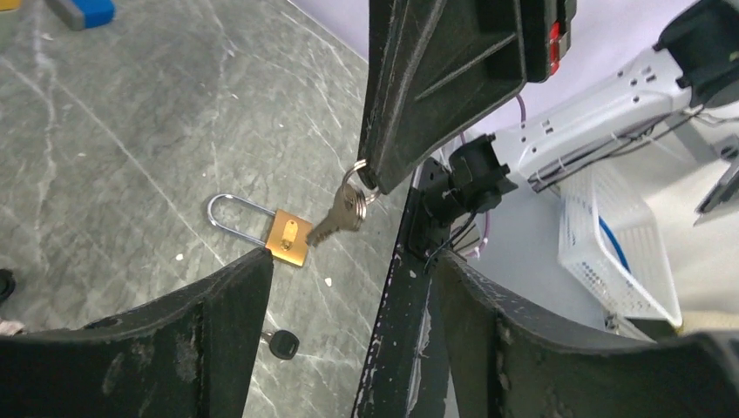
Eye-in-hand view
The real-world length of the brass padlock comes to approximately 0.115 meters.
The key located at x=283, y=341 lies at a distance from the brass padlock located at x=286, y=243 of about 0.103 meters.
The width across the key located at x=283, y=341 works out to 0.030 meters.
